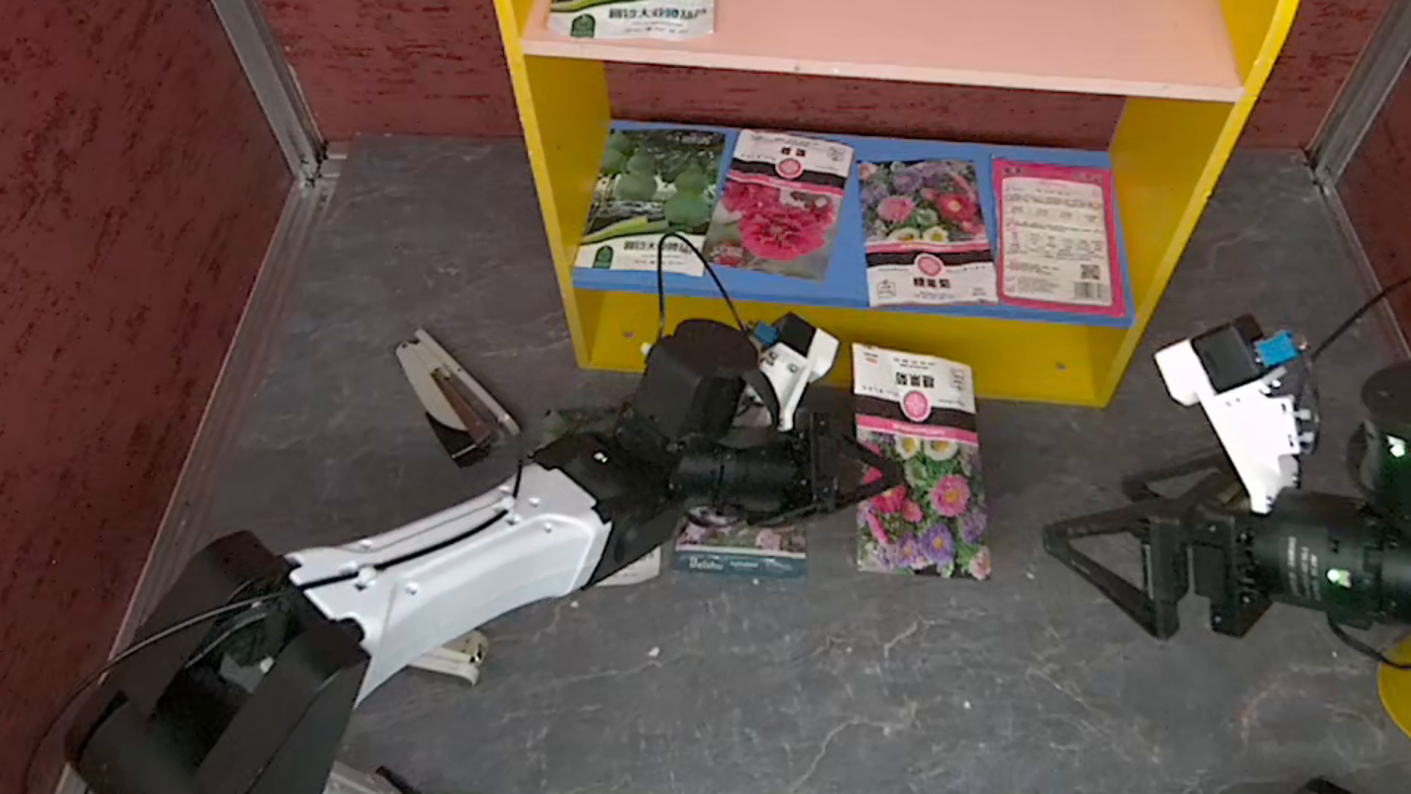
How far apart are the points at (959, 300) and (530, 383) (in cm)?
42.1
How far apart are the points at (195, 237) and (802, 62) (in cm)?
68.3
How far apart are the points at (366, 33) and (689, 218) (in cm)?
44.6
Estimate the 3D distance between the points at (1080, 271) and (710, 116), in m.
0.480
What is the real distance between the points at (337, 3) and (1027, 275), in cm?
75.2
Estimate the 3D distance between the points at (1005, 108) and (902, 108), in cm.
11.9
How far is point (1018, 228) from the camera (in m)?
0.969
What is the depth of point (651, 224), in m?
0.978
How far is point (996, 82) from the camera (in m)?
0.720
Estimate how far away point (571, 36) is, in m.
0.729
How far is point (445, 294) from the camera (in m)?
1.106
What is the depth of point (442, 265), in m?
1.133
